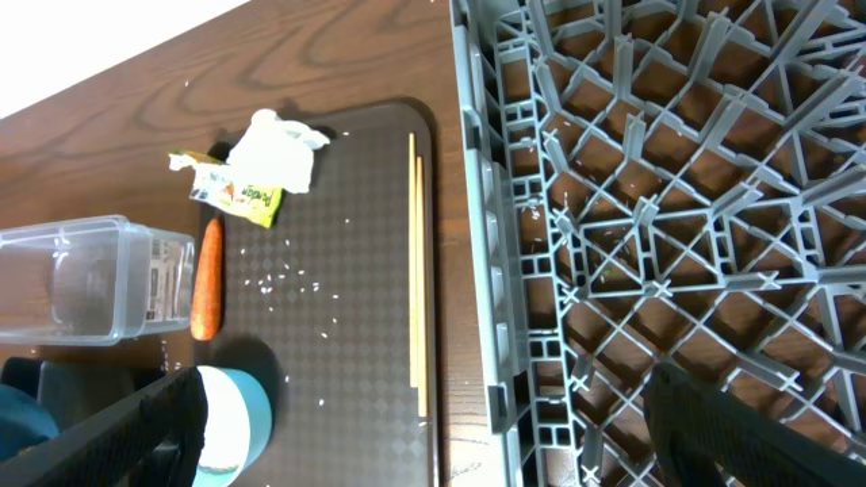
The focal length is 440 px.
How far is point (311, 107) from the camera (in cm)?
49.0
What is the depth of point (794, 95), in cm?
30.7
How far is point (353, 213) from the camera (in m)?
0.449
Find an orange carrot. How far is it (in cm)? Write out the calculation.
Position in the image: (206, 313)
Opposite edges: (205, 340), (208, 224)
Size in the image = √((208 - 205)² + (340 - 224)²) = 116 px
Physical size ≈ 13.2 cm
Distance = focal length · physical size / size in the image = 440 · 13.2 / 116 = 50.1 cm
